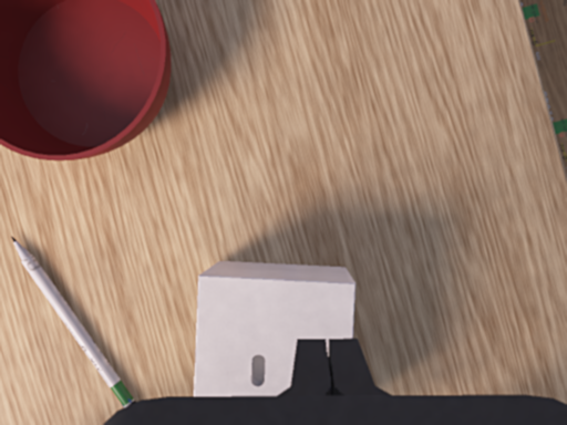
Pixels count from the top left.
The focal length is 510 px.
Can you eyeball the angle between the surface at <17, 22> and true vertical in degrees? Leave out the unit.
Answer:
17
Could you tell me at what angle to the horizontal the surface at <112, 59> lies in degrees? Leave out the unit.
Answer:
0
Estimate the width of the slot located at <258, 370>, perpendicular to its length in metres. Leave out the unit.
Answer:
0.007
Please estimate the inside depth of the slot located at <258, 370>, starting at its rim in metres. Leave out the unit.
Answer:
0.008
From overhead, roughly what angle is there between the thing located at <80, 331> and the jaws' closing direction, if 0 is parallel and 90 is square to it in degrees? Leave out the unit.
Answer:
55
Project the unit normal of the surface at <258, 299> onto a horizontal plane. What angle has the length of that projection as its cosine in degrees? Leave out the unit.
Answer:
90
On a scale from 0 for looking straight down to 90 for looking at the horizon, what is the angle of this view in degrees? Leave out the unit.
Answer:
3
